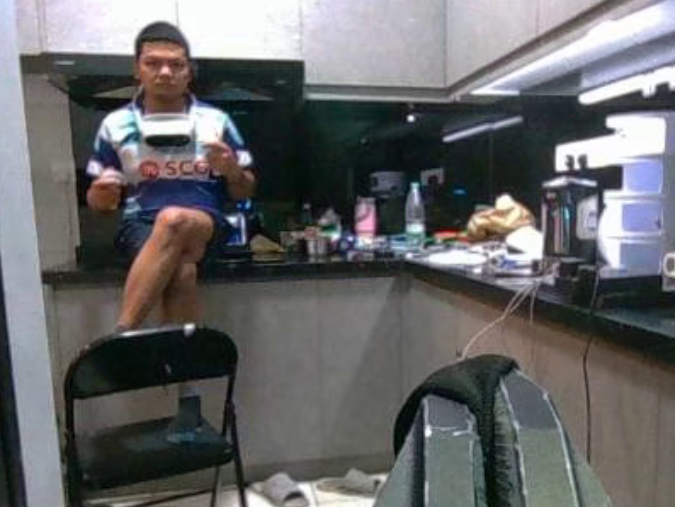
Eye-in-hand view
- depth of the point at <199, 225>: 1.71 m
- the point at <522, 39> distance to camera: 1.65 m
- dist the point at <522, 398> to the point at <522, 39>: 1.70 m
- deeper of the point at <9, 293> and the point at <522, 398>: the point at <9, 293>
